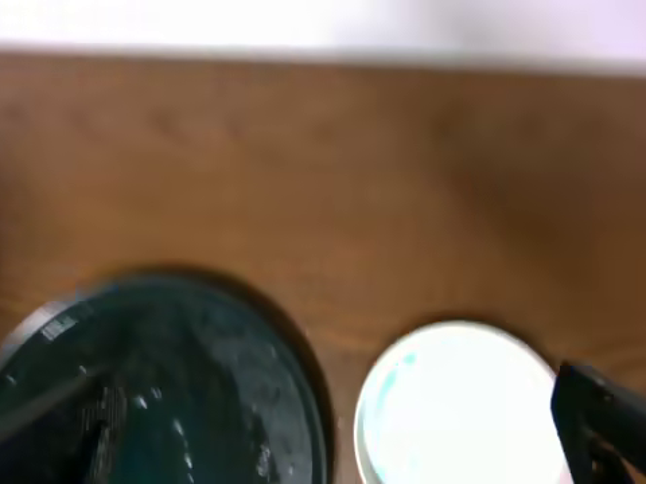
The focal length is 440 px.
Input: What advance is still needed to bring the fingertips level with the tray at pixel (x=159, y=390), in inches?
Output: 10.0 inches in the pointing direction.
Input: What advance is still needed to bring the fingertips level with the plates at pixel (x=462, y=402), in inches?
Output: 9.0 inches in the pointing direction.
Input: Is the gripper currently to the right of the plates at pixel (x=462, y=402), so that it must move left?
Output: No
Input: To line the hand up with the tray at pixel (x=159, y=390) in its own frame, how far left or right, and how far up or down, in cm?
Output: Move 16.9 centimeters left and 24.0 centimeters down.
